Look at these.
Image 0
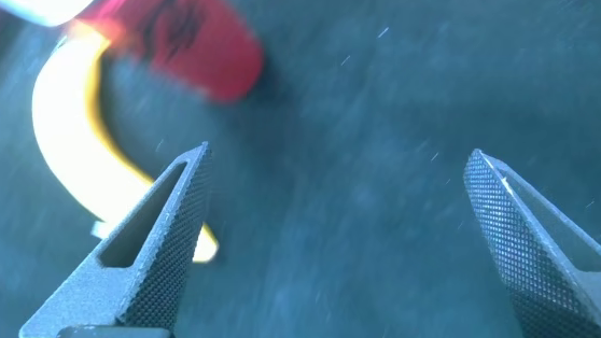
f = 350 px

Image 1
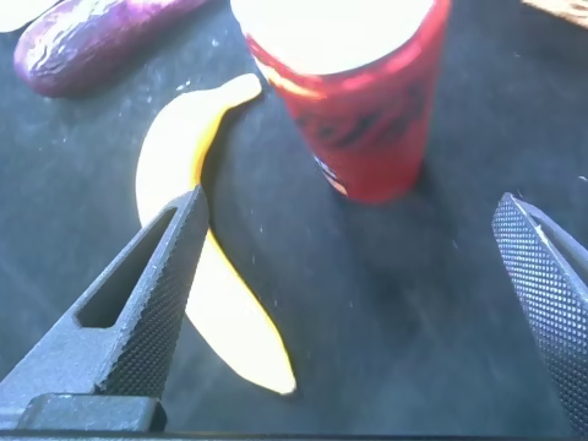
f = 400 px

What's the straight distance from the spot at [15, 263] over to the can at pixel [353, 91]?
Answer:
28.3 cm
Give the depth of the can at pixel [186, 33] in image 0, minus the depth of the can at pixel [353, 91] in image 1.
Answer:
5.7 cm
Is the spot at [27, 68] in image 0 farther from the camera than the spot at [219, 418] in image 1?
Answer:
yes
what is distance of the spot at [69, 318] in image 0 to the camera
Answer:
6.8 cm
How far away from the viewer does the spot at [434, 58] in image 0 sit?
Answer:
23.2 cm
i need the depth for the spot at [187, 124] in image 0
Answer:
26.2 cm
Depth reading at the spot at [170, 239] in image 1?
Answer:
10.3 cm
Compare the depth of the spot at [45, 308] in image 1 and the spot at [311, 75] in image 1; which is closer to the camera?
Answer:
the spot at [311, 75] in image 1
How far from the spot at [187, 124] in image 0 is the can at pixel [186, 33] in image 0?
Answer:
11.2 cm
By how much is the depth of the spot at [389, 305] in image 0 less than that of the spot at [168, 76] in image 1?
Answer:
4.1 cm
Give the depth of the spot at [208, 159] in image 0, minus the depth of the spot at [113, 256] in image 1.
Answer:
-13.9 cm
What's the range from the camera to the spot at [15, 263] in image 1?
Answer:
28.4 cm
